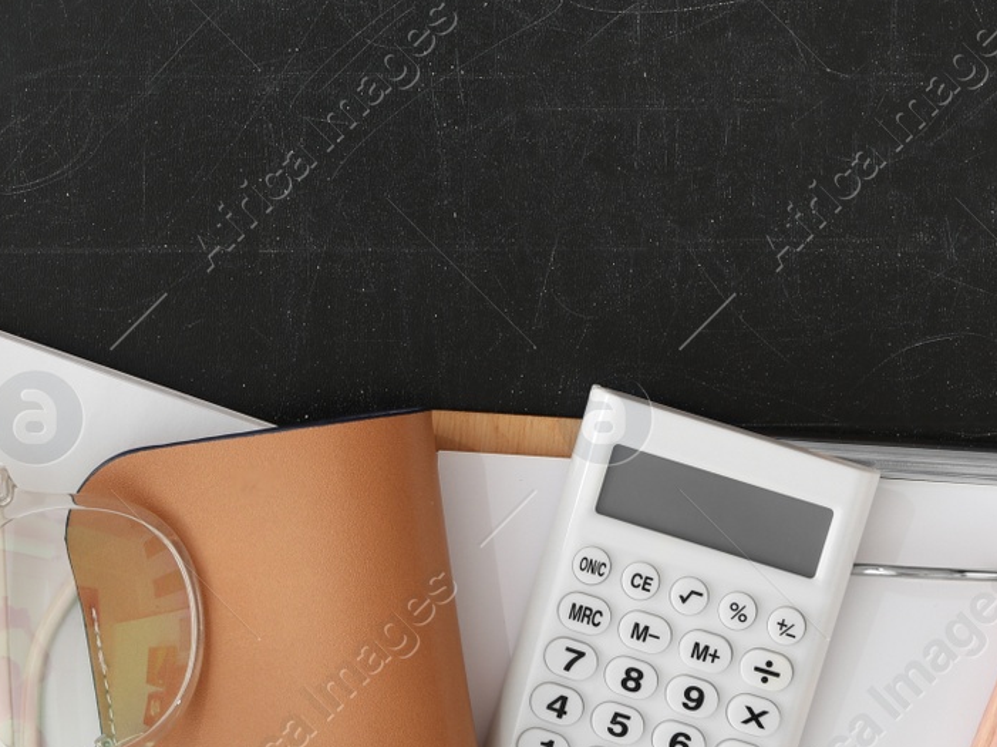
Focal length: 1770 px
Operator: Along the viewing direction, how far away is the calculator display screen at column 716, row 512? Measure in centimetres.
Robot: 33.9 cm
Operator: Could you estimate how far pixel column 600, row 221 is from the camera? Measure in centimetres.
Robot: 35.4 cm
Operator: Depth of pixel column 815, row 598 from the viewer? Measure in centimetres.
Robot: 33.7 cm
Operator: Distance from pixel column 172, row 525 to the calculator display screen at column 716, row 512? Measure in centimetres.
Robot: 10.4 cm
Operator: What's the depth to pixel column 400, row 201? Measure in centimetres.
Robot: 35.6 cm
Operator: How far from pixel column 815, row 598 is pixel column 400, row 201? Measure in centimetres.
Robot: 11.0 cm
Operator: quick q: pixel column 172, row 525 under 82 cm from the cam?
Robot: yes
